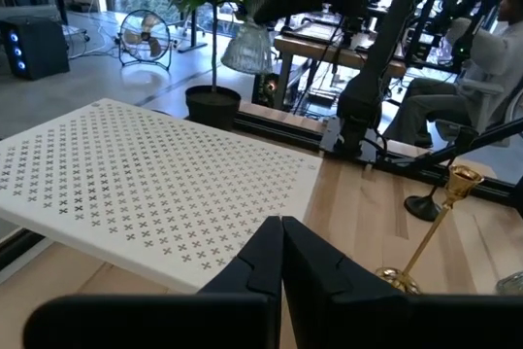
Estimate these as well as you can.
Input: how far forward must the claw go to be level with the gold holder located at (466, 178)
Output: Around 20.9 cm
Input: What lateral offset do the fingertips have to make up to be aligned with the gold holder located at (466, 178)?
Output: Right: 21.1 cm
